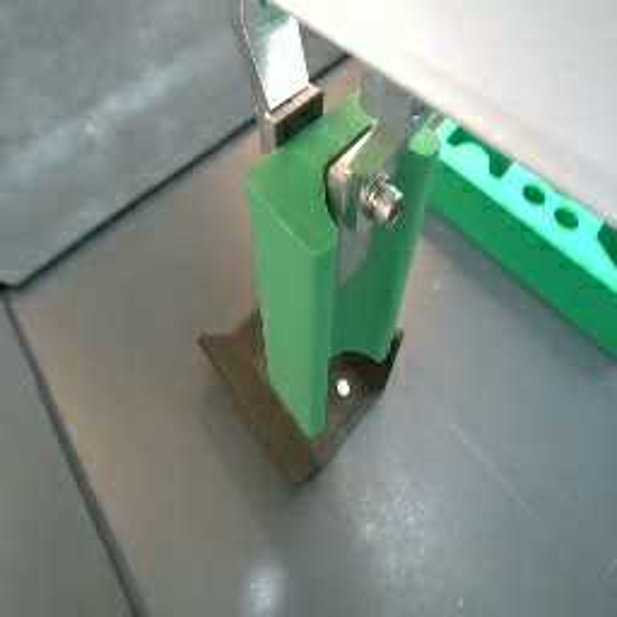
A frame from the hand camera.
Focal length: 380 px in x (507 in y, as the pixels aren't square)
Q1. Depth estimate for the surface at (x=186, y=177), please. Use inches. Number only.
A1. 16.9

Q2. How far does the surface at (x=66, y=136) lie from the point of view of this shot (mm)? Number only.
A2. 377

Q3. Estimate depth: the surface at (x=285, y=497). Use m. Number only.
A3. 0.293

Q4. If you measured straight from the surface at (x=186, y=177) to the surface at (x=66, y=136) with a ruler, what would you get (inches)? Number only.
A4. 4.7

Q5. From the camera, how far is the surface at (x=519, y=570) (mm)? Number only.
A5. 271

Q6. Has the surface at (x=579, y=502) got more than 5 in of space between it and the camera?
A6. Yep.

